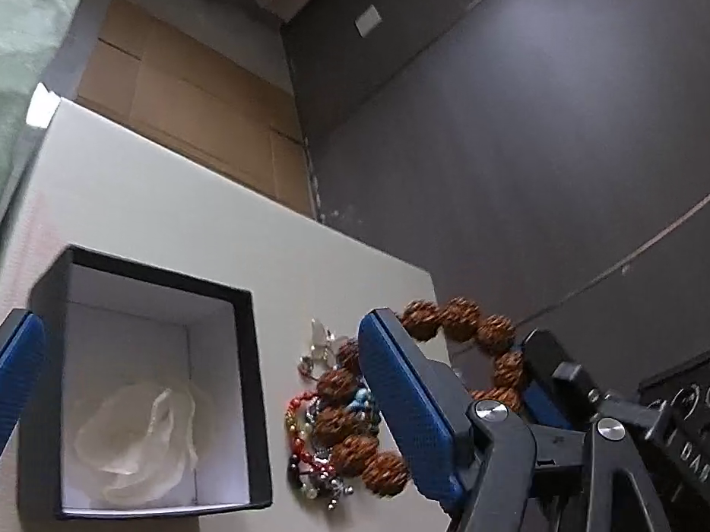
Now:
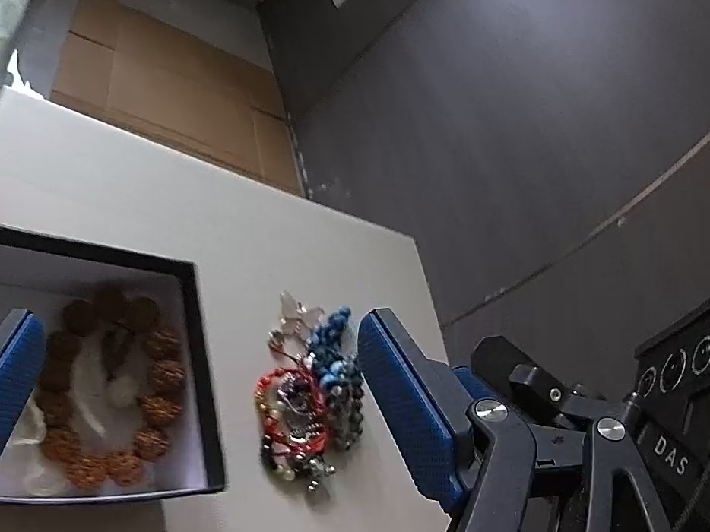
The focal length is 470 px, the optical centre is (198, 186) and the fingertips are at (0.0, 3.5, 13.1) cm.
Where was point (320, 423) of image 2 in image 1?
[342, 445]
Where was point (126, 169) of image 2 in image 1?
[171, 188]
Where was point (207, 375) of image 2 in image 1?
[259, 400]
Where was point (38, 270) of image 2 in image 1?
[109, 292]
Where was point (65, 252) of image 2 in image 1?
[134, 275]
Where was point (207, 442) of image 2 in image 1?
[253, 462]
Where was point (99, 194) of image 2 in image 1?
[147, 212]
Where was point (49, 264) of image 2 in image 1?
[120, 286]
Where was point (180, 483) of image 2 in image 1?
[219, 500]
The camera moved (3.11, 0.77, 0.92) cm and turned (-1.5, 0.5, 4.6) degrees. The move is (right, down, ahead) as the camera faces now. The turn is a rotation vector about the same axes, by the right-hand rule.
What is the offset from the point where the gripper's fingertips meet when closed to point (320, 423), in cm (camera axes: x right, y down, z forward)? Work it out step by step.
In image 1: (342, 445)
Lens distortion: too large to triangulate
Depth ≈ 27.5 cm
Right of the camera ≈ 8.1 cm
Down from the camera ≈ 15.6 cm
From the fingertips = (right, down, depth) − fingertips = (8.1, 15.6, 27.5) − (0.0, 3.5, 13.1) = (8.1, 12.1, 14.4) cm
Would closing now pinch that exact spot? no
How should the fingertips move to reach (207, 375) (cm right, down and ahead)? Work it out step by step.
In image 1: (259, 400)
Lens distortion: too large to triangulate
Depth ≈ 20.2 cm
Right of the camera ≈ 0.4 cm
Down from the camera ≈ 8.6 cm
From the fingertips = (right, down, depth) − fingertips = (0.4, 8.6, 20.2) − (0.0, 3.5, 13.1) = (0.4, 5.1, 7.1) cm
Would closing now pinch that exact spot? no
